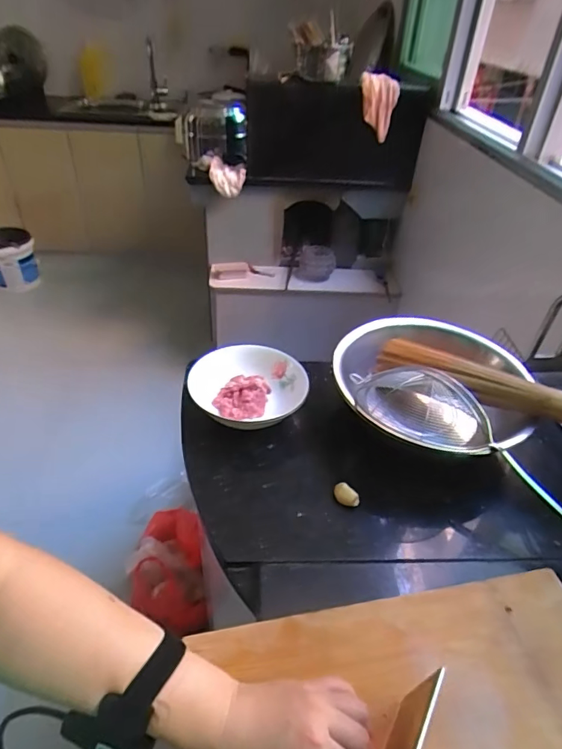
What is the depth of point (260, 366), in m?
0.663
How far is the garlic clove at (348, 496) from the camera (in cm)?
58.0
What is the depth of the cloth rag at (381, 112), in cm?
143.6
